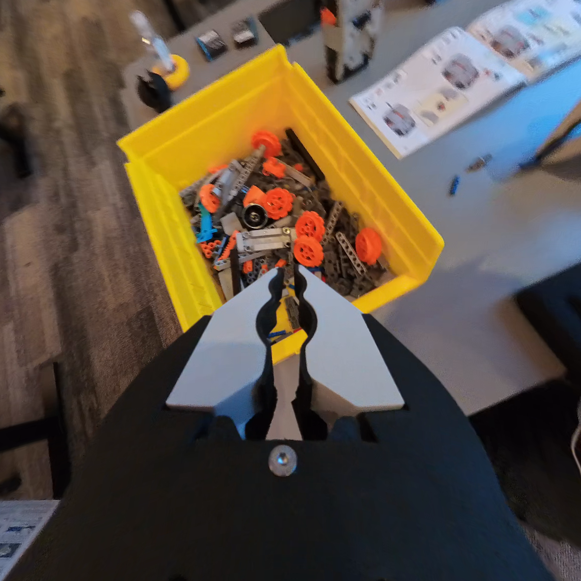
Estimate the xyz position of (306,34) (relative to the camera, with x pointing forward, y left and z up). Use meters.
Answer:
(0.414, -0.027, 0.436)

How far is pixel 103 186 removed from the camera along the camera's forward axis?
140.3cm

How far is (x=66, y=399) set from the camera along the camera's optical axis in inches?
43.90

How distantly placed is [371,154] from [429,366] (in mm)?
216

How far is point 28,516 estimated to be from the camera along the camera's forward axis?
2.537 feet

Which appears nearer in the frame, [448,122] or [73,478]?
[73,478]

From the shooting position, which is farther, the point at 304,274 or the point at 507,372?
the point at 507,372

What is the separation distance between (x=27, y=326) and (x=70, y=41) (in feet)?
7.130

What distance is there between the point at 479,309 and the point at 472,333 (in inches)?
1.06

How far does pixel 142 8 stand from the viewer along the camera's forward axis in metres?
1.774

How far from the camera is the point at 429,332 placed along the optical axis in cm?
26.3

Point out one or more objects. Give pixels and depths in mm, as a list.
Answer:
- yellow bin [405, 207]: 201 mm

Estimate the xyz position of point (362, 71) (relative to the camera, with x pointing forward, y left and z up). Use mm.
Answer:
(366, -107, 328)

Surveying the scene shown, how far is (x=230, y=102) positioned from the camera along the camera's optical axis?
0.945 ft

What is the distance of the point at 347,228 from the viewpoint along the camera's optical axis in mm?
284

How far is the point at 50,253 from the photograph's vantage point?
4.428 feet

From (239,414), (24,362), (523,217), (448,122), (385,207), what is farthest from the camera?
(24,362)

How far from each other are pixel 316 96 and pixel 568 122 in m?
0.259
